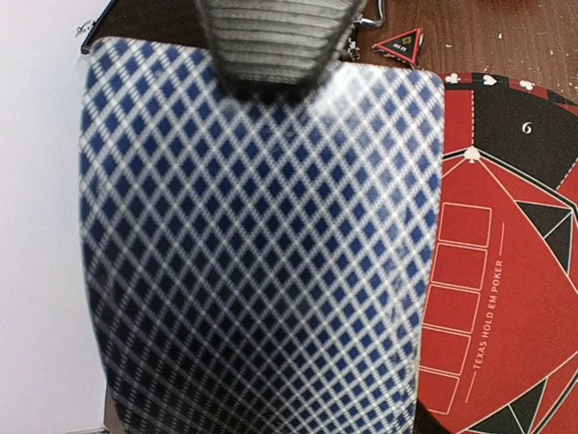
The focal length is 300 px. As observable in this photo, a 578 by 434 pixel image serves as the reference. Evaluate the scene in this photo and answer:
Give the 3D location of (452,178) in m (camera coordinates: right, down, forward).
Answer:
(0.143, -0.044, 0.253)

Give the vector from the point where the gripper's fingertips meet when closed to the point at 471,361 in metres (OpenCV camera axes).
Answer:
(0.144, 0.061, 0.115)

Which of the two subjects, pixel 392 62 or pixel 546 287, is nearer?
pixel 546 287

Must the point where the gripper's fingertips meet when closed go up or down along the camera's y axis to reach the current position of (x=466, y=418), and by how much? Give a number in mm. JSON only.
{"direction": "down", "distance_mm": 111}

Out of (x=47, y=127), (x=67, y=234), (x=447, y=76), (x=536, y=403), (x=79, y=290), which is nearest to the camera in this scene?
(x=536, y=403)

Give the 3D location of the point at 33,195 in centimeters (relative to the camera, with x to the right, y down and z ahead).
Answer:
(-39.2, -4.5, 33.2)

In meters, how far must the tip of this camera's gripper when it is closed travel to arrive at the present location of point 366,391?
0.04

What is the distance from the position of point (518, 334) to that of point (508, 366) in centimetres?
2.9

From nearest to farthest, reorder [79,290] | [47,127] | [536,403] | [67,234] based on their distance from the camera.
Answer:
[536,403] → [47,127] → [67,234] → [79,290]

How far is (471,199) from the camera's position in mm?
241

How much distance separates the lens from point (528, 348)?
0.19 m

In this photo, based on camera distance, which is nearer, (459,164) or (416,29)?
(459,164)

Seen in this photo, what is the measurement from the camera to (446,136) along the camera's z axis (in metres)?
0.27

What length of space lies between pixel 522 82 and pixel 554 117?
52mm

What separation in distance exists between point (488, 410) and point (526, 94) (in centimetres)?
29.9

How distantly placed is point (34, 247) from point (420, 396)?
535 millimetres

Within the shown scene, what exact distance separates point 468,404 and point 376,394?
0.22m

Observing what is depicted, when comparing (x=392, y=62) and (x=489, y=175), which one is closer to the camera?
(x=489, y=175)

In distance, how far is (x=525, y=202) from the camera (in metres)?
0.21

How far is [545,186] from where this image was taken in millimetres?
208

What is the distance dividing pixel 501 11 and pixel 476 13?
3.5cm

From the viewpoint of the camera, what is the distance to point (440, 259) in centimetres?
24.4

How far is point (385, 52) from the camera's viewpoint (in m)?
0.32

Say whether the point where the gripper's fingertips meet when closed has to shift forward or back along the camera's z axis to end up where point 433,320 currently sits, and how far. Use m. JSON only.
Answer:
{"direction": "forward", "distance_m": 0.141}

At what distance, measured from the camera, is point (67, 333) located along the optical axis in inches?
15.62

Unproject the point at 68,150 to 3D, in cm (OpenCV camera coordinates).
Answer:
(-35.4, -11.6, 36.7)

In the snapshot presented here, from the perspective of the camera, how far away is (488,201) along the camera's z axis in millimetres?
233
